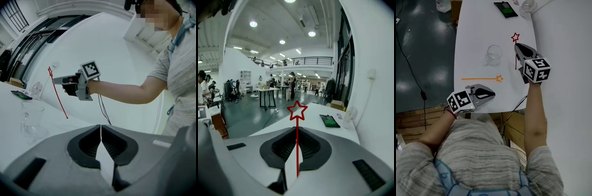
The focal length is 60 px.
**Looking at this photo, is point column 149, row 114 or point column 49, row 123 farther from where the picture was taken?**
Point column 149, row 114.

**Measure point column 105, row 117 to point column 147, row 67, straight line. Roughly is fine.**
1237mm.

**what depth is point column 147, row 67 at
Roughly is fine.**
838mm.

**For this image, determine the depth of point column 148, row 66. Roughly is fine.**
848mm.

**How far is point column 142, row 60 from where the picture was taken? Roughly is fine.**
830mm.

